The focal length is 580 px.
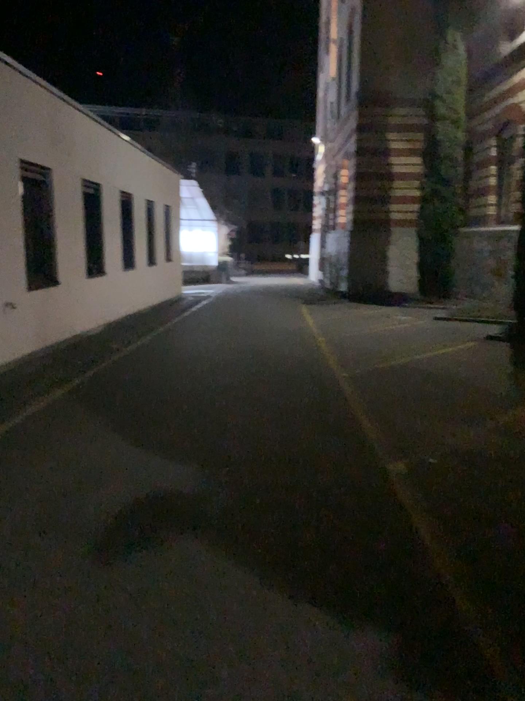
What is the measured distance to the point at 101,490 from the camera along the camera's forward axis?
389 centimetres

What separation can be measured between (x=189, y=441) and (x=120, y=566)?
2035 millimetres

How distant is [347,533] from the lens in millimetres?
3240

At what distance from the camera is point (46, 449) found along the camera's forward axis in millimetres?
4801

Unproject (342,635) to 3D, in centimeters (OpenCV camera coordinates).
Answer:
(32, 118, 236)

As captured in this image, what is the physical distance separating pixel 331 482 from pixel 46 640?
84.7 inches

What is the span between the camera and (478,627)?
2408mm

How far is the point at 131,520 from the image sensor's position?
3.43 meters

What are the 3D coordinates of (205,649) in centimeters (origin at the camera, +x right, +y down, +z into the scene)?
(-22, 119, 227)

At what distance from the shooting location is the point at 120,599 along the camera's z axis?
261 centimetres

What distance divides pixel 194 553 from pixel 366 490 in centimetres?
132

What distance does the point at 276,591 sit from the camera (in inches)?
105

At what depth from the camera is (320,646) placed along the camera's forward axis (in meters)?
2.29

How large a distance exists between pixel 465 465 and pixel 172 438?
92.7 inches

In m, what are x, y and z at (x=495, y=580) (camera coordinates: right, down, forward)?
(1.10, 1.12, 2.75)

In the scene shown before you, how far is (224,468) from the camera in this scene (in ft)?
14.1
